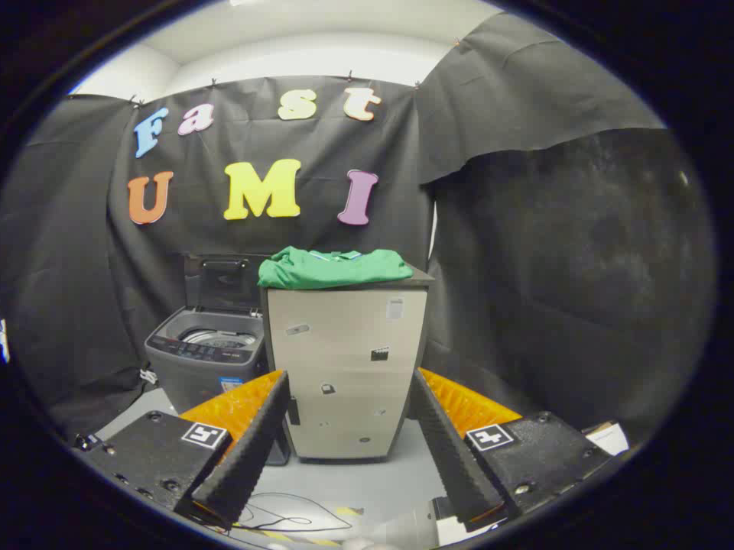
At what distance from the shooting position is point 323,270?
0.524 meters

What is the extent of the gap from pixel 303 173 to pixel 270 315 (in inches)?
32.18

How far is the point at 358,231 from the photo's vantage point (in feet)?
3.723

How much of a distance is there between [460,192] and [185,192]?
1253 mm

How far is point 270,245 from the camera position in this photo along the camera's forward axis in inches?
41.57

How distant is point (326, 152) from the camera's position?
100.1 cm

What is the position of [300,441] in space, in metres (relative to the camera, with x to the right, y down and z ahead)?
(-0.206, 0.618, 0.596)

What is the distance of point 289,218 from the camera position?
3.434 feet

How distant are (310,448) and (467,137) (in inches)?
50.70

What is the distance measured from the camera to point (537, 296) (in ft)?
1.743

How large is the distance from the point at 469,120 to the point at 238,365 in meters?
1.058

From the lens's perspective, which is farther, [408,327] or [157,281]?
[157,281]

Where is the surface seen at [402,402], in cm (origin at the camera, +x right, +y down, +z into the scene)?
(10.5, 41.2, 60.5)

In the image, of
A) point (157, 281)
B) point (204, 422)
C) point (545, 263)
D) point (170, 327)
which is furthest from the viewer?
point (157, 281)

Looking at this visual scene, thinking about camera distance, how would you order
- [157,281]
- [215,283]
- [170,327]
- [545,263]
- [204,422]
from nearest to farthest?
[204,422], [545,263], [170,327], [215,283], [157,281]

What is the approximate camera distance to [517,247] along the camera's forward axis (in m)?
0.605

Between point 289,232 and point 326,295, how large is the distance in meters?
0.679

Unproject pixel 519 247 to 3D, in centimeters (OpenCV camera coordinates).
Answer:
(43.1, -9.1, 59.4)

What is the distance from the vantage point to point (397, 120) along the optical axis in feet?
3.332

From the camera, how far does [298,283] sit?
1.580 feet

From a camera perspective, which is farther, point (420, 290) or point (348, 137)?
point (348, 137)

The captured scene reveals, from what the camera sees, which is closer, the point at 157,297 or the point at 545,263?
the point at 545,263

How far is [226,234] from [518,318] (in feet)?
3.962
